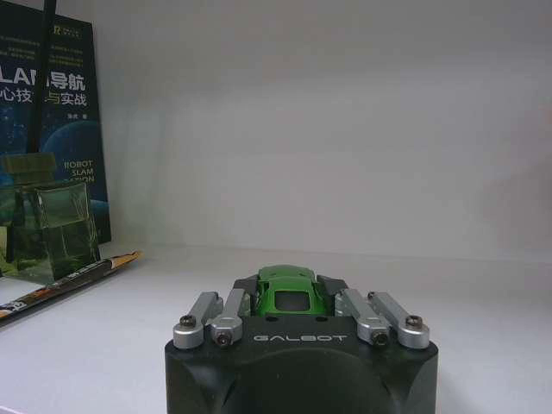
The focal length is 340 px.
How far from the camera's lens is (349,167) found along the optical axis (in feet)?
1.19

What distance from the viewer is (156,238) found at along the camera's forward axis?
0.46 meters

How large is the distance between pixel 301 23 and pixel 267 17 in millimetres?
39

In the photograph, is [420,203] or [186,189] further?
[186,189]

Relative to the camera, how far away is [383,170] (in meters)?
0.35

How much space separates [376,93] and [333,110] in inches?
1.81

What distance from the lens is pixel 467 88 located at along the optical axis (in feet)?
1.02

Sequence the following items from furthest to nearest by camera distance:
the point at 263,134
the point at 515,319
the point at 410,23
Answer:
the point at 263,134 → the point at 410,23 → the point at 515,319

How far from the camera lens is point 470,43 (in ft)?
1.00

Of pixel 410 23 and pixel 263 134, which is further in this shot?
pixel 263 134

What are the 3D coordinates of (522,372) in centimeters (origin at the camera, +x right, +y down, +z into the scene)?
(11.7, 7.6, 15.5)

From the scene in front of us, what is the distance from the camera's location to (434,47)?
315 millimetres

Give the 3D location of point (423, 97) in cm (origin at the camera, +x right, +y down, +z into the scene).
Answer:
(14.8, -10.9, 32.6)

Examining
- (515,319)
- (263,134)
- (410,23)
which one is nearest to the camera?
(515,319)

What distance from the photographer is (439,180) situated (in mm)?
336

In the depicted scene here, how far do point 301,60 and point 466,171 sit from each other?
202 mm

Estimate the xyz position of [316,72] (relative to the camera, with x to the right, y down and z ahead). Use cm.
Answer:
(4.7, -14.4, 35.4)

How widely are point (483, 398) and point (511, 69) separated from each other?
28.8cm

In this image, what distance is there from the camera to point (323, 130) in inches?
14.32

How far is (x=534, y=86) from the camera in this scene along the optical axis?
29.7 centimetres

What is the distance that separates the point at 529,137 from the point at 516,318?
193 millimetres

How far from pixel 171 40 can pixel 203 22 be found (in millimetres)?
47
